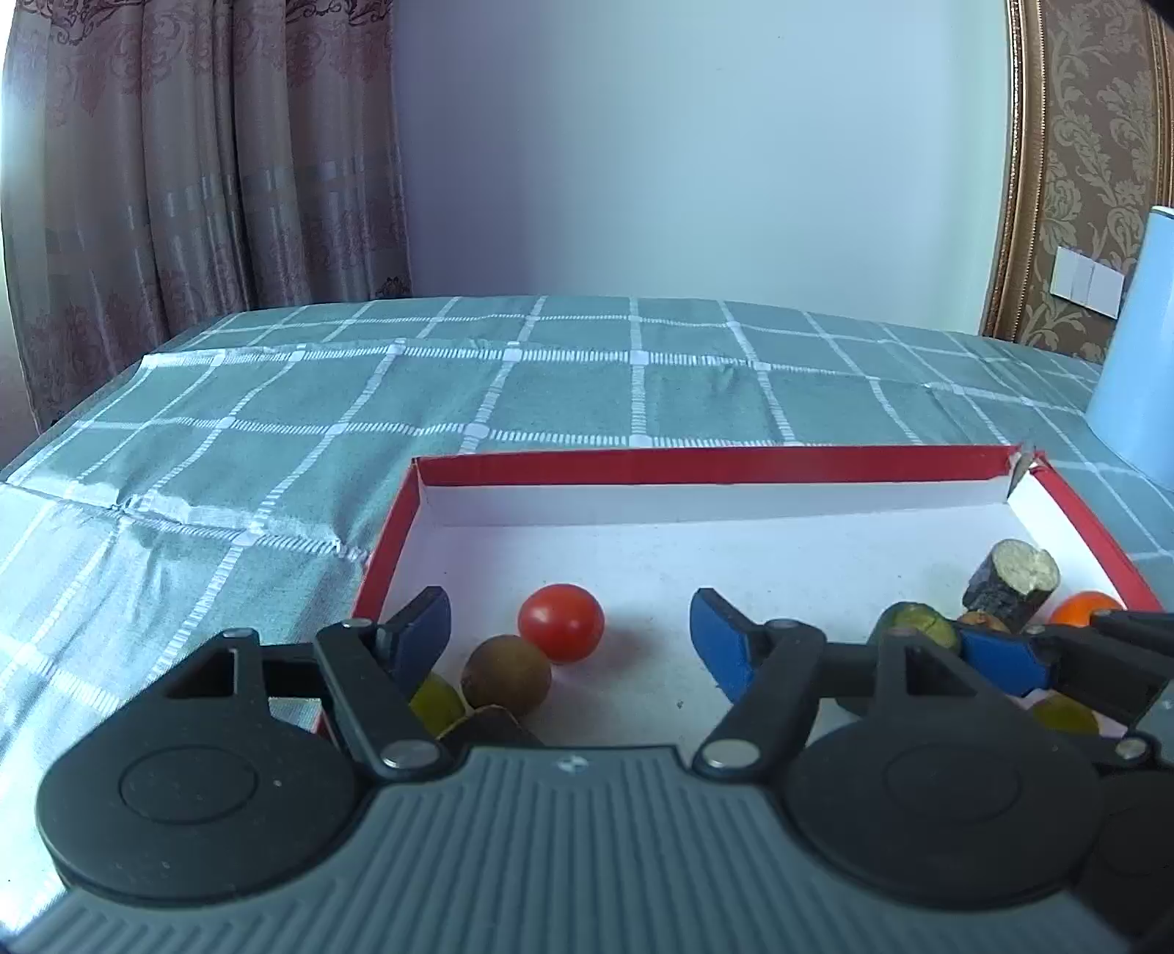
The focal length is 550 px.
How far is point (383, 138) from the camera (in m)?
0.994
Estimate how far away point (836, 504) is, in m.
0.229
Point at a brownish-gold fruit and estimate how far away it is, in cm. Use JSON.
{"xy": [507, 671], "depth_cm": 14.5}
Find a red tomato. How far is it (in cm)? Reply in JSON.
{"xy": [560, 617], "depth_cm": 16.4}
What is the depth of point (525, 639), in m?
0.157
